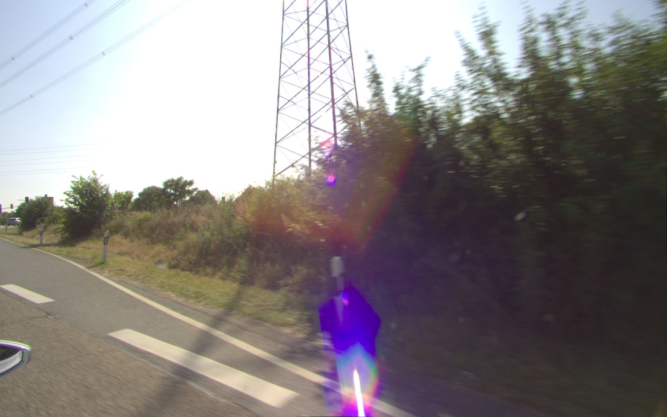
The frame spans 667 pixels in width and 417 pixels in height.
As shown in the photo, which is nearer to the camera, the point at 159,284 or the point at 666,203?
the point at 666,203

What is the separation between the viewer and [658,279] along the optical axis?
3607 mm

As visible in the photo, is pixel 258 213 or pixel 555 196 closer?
pixel 555 196

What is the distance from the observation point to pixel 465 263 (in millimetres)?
5831

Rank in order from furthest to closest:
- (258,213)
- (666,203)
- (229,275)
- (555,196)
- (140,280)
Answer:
(258,213) → (229,275) → (140,280) → (555,196) → (666,203)

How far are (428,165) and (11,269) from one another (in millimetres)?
12435

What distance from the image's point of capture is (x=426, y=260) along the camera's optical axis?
5203 mm

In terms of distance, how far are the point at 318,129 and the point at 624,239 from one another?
434 centimetres

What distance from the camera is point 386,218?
18.5 ft

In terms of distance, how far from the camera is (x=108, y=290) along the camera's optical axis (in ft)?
23.6

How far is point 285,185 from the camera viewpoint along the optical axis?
10954 mm

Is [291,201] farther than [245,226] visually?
No

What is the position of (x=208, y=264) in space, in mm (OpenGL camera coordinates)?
(-4016, -1538, -10914)

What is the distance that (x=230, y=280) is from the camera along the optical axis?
29.6ft

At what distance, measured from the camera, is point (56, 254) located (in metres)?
15.1

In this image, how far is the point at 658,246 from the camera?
3746mm

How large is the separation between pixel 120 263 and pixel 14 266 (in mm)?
3021

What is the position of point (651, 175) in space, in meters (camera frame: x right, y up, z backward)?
(3.02, 0.36, -3.25)

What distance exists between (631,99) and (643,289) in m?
2.03

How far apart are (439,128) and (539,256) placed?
299 centimetres

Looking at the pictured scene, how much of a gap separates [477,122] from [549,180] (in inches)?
54.7

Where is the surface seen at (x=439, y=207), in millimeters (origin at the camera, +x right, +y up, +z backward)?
(1659, 108, -5337)

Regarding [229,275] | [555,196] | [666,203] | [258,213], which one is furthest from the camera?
[258,213]
